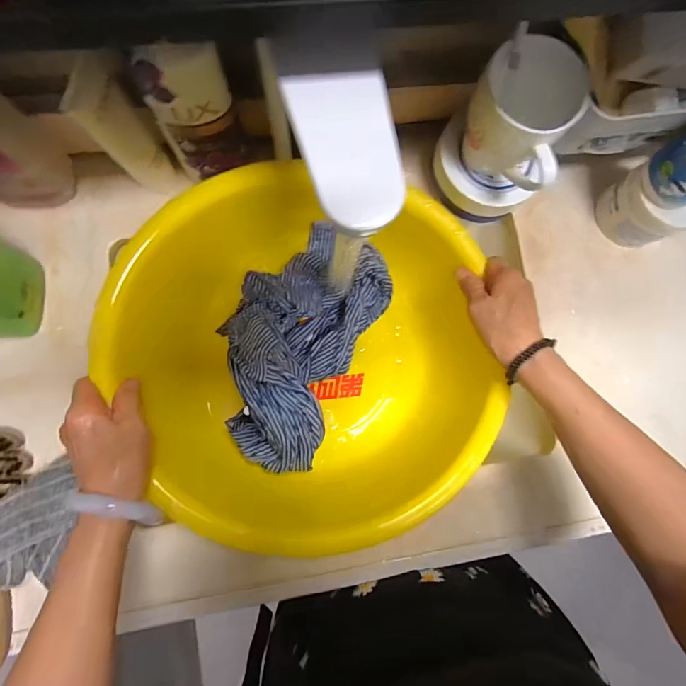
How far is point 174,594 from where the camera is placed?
0.409 metres

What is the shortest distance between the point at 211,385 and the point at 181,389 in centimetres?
3.5

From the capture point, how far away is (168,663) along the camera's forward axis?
3.560ft

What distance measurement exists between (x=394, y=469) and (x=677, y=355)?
347 millimetres

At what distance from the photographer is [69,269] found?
0.437 meters

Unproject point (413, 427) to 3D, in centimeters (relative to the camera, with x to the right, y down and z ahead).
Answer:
(8.0, 9.5, 46.2)

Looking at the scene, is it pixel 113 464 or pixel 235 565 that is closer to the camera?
pixel 113 464

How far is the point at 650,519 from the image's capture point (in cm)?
28.4

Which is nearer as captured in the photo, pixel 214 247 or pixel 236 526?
pixel 236 526

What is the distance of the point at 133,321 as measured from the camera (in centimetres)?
38.8

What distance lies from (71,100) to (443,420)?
1.417ft

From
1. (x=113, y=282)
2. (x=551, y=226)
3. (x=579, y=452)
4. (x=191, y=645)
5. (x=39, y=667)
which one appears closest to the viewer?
(x=39, y=667)

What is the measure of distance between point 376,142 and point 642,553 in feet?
1.087

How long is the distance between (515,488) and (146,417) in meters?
0.391

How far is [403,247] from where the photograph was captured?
448 mm

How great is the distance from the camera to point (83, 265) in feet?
1.437

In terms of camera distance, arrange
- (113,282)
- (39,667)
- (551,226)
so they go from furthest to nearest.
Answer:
(551,226) → (113,282) → (39,667)

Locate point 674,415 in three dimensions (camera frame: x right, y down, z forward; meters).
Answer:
(0.375, 0.081, 0.453)

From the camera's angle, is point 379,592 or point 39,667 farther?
point 379,592

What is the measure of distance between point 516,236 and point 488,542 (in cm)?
34.0

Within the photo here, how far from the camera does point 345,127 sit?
194mm

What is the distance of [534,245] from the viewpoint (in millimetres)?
473

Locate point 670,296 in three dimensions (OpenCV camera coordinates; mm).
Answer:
(372, -52, 448)
